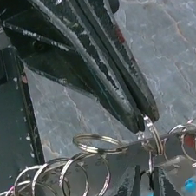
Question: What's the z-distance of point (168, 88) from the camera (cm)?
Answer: 35.1 centimeters

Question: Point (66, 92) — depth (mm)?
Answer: 366 millimeters

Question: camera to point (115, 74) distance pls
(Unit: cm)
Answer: 12.6 centimeters

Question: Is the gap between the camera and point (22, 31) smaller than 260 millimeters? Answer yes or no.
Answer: yes

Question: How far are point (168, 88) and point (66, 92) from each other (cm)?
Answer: 10.7 centimeters

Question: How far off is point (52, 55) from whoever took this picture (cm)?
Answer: 16.3 centimeters

